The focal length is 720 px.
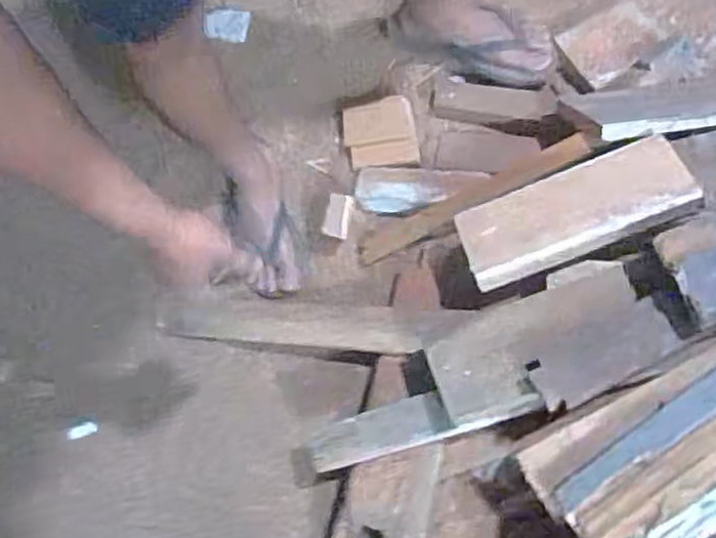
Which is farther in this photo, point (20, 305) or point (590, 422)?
point (20, 305)

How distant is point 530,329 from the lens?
0.91 meters

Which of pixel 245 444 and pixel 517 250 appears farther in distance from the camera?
pixel 245 444

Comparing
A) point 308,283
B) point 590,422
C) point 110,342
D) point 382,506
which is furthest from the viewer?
point 110,342

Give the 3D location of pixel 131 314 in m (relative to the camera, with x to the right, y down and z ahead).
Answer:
(-0.395, 0.077, 1.261)

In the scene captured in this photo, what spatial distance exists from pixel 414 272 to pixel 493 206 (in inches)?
7.24

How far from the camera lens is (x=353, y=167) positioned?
1138 millimetres

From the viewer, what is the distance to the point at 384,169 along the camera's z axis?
3.687 ft

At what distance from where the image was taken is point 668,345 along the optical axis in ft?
2.73

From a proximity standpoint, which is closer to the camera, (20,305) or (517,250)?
(517,250)

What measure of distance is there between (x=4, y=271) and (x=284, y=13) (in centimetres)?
70.4

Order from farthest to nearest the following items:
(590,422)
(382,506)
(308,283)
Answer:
(308,283)
(382,506)
(590,422)

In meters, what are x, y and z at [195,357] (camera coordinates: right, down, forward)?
(-0.277, 0.148, 1.237)

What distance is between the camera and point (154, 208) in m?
0.57

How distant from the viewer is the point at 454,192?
1089mm

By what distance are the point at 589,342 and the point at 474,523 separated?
1.129 feet

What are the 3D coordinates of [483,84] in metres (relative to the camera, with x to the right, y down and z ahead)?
(0.202, -0.297, 1.150)

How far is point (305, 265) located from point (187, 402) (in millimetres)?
312

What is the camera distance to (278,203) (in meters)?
1.17

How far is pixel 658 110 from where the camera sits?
3.314ft

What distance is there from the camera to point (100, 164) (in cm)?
52.7

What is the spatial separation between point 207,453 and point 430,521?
0.39m

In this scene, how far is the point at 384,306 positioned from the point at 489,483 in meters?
0.29
